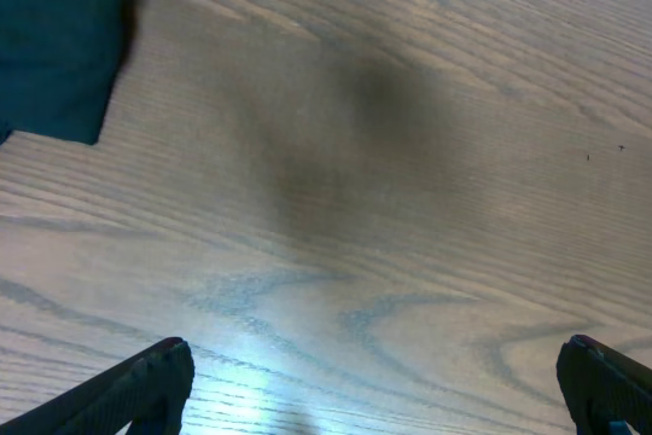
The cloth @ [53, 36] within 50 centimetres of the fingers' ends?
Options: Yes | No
Yes
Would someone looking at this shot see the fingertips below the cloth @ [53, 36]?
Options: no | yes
yes
